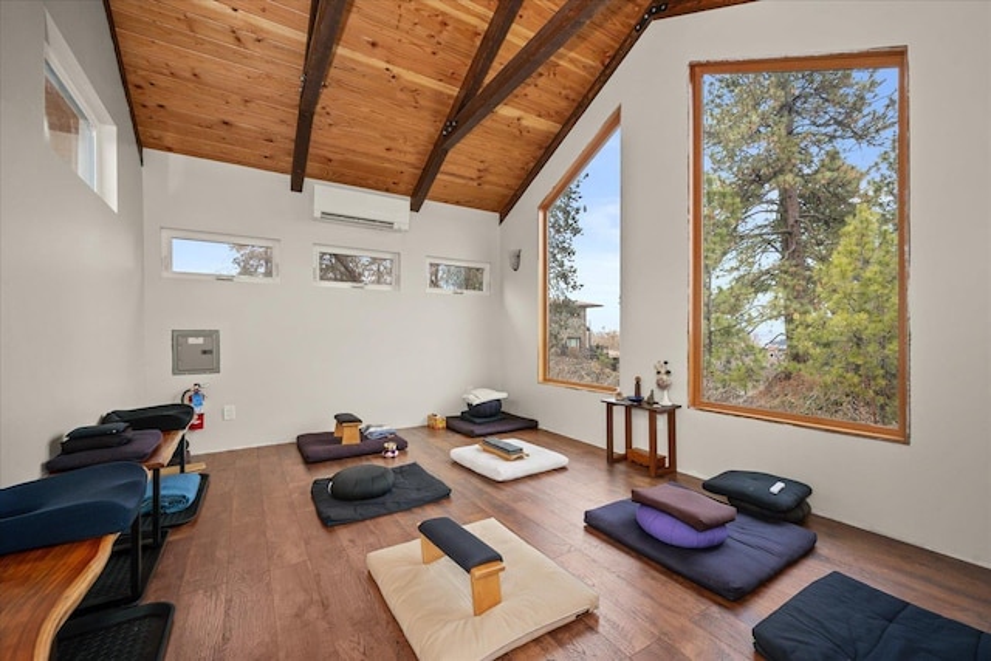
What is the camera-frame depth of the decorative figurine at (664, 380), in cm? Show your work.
Edges: (663, 360), (664, 405)
Physical size across the view ~ 38.1 cm
Size in pixels = sqrt((664 - 663)**2 + (405 - 360)**2) = 45 px
Focal length ~ 420 px
Distance = focal length * physical size / size in pixels = 420 * 38.1 / 45 = 355.6 cm
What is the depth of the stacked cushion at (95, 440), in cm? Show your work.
Edges: (60, 443), (130, 433)
Physical size across the view ~ 34.3 cm
Size in pixels = sqrt((130 - 60)**2 + (443 - 433)**2) = 71 px
Distance = focal length * physical size / size in pixels = 420 * 34.3 / 71 = 202.9 cm
